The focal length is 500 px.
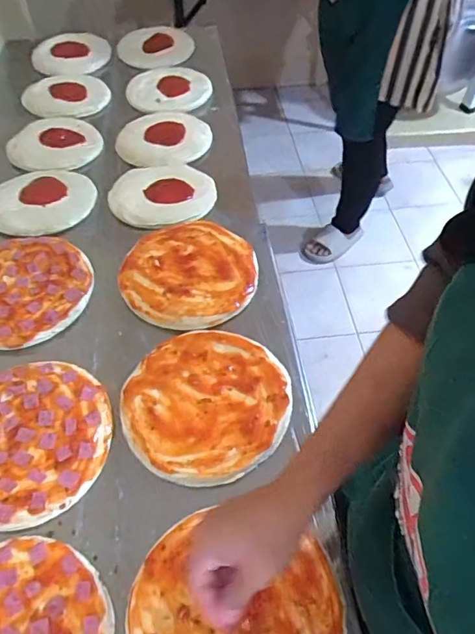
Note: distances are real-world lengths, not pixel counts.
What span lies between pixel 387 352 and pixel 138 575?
32.4 cm

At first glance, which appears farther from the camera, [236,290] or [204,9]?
[204,9]

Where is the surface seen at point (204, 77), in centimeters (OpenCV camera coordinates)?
(-8.2, -58.5, 121.4)

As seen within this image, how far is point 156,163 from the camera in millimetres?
1013

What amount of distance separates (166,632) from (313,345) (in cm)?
120.2

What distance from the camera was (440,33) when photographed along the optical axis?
1.294m

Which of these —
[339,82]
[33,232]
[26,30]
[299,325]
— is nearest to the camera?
[33,232]

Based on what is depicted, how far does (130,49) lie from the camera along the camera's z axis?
4.201 feet

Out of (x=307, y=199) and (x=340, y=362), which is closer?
(x=340, y=362)

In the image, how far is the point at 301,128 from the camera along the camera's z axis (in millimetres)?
2350

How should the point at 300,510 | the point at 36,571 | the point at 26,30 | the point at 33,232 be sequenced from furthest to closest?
the point at 26,30, the point at 33,232, the point at 36,571, the point at 300,510

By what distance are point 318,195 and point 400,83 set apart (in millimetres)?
703

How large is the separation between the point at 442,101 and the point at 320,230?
3.246 ft

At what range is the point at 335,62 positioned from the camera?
4.510 feet

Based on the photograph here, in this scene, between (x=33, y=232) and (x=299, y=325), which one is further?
(x=299, y=325)

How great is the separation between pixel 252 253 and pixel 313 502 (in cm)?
43.5

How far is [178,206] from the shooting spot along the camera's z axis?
922 millimetres

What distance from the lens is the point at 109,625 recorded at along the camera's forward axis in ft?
1.548

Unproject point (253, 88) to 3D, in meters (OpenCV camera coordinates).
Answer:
(0.080, -1.155, 2.512)

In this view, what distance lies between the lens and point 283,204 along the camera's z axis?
2001mm

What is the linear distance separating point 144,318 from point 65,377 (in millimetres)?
131

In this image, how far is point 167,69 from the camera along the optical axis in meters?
1.232

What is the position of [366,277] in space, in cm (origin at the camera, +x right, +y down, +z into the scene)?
(46.4, -14.1, 178.0)
